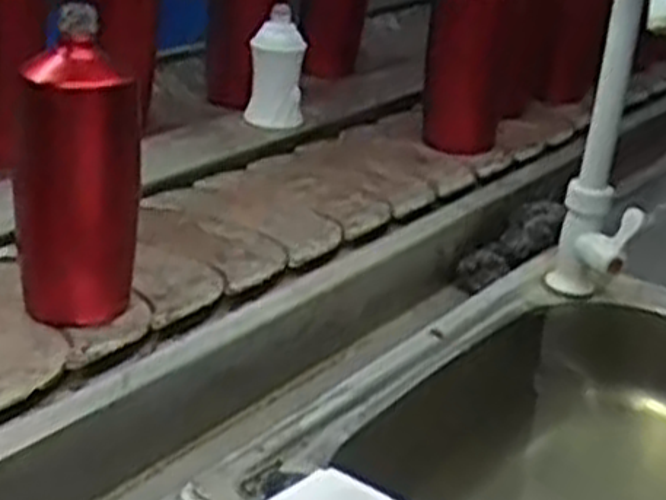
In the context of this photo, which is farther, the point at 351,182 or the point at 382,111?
the point at 382,111

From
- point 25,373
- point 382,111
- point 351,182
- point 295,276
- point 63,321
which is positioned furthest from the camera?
point 382,111

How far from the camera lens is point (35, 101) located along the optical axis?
2.428 feet

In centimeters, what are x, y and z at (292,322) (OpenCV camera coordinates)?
(-2.9, 5.2, 79.9)

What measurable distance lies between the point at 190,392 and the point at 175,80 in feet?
2.48

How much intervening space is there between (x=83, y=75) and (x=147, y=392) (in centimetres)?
21.3

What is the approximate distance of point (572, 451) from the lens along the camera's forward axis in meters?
0.92

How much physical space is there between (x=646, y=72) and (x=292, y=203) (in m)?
0.72

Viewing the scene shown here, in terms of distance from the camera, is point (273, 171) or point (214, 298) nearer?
point (214, 298)

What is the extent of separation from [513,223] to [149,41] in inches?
17.09

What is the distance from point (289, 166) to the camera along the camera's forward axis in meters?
1.14

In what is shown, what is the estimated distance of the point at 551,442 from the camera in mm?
932

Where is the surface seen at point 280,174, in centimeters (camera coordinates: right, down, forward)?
(-5.2, -7.5, 111.5)

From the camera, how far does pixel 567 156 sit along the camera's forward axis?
1239 millimetres

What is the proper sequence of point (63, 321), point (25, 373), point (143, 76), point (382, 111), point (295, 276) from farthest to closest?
point (382, 111)
point (143, 76)
point (295, 276)
point (63, 321)
point (25, 373)

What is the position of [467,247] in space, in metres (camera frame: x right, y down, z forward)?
(0.120, -0.003, 1.023)

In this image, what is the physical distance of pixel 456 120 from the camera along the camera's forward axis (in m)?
1.24

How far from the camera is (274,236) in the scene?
3.148 feet

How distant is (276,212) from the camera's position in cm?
101.5

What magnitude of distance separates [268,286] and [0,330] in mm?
206

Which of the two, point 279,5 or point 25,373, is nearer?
point 25,373

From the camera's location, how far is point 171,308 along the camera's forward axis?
787 mm

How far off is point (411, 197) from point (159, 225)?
11.03 inches
